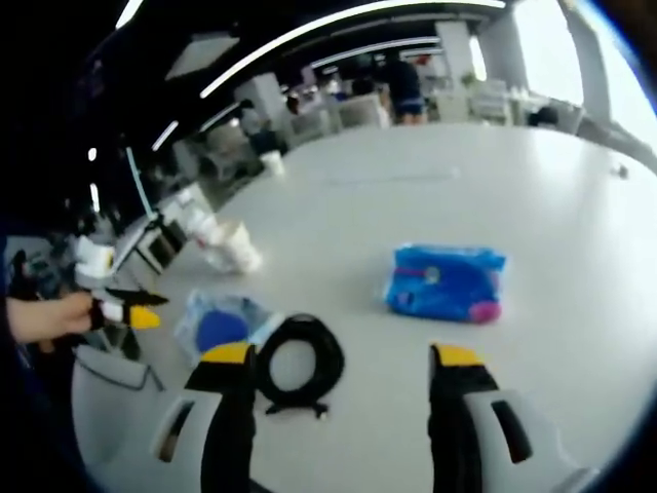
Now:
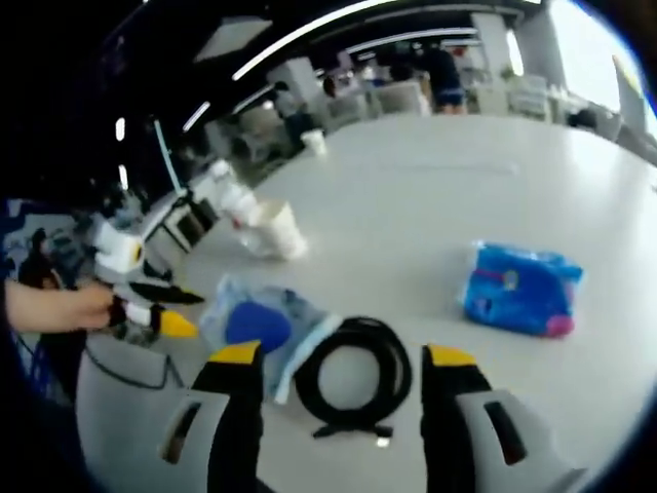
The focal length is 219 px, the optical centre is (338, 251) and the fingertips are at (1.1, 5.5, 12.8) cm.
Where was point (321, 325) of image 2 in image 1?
[268, 322]
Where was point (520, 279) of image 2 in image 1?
[442, 273]
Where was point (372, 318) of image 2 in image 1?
[308, 315]
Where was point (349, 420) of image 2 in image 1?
[292, 398]
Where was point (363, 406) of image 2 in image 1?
[302, 387]
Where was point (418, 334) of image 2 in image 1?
[348, 327]
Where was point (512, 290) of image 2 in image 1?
[435, 283]
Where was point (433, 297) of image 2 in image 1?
[364, 294]
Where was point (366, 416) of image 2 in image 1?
[306, 394]
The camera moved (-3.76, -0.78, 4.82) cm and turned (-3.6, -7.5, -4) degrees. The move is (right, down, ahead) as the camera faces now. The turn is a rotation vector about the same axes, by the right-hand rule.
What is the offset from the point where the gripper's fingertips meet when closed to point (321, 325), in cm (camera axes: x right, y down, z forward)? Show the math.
In image 1: (268, 322)
Lens distortion: too large to triangulate
Depth ~ 18.9 cm
Right of the camera ~ -1.5 cm
Down from the camera ~ 6.6 cm
Offset = (right, down, depth) - fingertips = (-1.5, 6.6, 18.9) - (1.1, 5.5, 12.8) = (-2.6, 1.1, 6.1) cm
Between the fingers? no
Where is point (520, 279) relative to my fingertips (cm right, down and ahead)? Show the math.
In image 1: (442, 273)
Lens distortion: too large to triangulate
Depth ~ 15.8 cm
Right of the camera ~ 17.9 cm
Down from the camera ~ 2.8 cm
Offset = (right, down, depth) - fingertips = (17.9, 2.8, 15.8) - (1.1, 5.5, 12.8) = (16.8, -2.7, 3.0) cm
Between the fingers? no
